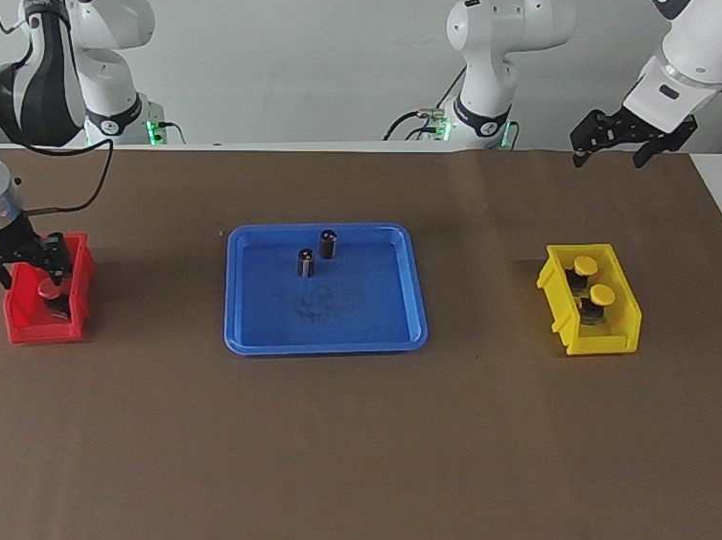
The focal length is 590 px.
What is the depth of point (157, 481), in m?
0.846
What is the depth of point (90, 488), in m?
0.839
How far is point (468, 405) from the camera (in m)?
0.923
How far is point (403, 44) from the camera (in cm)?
176.5
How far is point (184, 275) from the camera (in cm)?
105.7
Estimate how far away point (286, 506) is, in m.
0.832
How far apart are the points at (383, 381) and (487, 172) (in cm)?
52.5
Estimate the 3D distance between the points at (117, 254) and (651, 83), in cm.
86.0
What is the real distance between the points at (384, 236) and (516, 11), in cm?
49.0
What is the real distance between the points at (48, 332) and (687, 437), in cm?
101.2
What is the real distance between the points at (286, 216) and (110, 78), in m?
0.465
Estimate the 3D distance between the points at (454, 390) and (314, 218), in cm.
41.3
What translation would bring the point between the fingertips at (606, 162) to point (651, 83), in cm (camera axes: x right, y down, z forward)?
-5.1, -5.6, -19.6
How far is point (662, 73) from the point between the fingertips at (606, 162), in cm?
21.0
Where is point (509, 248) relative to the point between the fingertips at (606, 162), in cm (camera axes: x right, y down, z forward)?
-6.0, 12.1, 23.2
